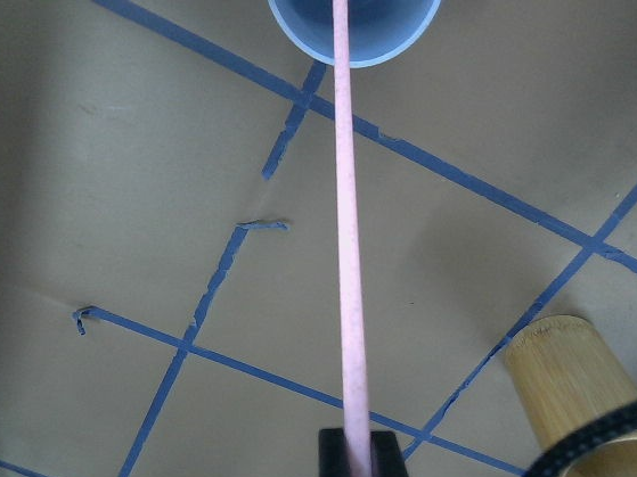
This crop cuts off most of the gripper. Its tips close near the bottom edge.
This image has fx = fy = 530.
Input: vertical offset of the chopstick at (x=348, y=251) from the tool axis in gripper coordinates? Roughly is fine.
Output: up 6 cm
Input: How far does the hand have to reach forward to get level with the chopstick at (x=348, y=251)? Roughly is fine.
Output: 3 cm
